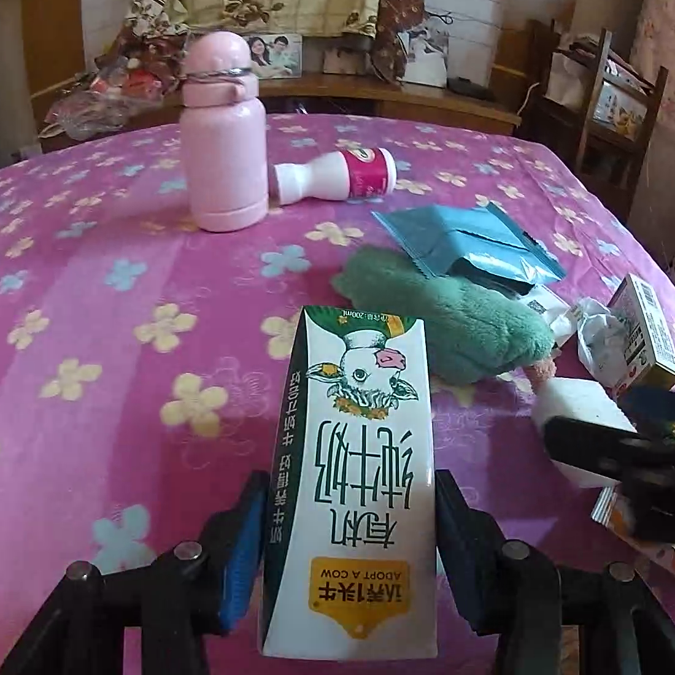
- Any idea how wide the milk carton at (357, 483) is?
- About 0.048 m.
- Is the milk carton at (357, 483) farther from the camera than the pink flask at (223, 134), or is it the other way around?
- The pink flask.
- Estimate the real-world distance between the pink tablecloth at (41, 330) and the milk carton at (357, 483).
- About 0.261 m.
